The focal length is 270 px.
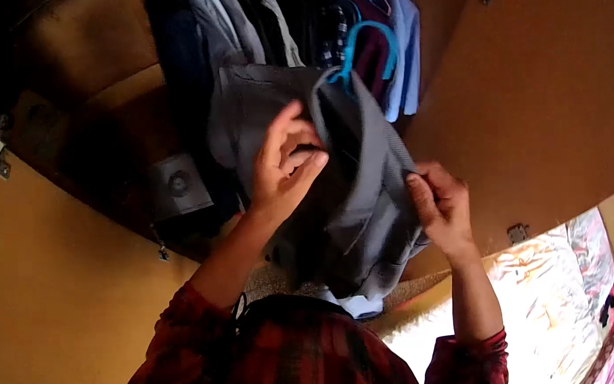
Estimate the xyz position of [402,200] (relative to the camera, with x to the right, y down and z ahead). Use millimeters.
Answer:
(108, 10, 294)

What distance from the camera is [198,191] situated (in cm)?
110.7

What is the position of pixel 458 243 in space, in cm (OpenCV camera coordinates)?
(16.6, 5.7, 26.0)

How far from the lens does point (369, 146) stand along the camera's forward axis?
245 mm

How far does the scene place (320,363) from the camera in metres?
0.247

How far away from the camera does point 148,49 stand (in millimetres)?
659

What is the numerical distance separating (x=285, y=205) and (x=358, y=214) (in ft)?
0.274

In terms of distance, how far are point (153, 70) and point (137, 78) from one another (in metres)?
0.076

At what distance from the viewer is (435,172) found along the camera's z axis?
255mm

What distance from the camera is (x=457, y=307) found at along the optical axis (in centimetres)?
30.1

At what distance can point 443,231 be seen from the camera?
0.256 metres

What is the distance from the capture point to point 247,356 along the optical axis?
24.7 cm

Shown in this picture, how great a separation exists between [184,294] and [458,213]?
1.115 feet

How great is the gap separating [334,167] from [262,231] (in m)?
0.121

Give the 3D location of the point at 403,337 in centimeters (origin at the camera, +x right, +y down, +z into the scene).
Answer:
(33.8, 50.3, 79.7)

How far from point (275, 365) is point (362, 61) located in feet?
1.717

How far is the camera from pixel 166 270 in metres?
0.627
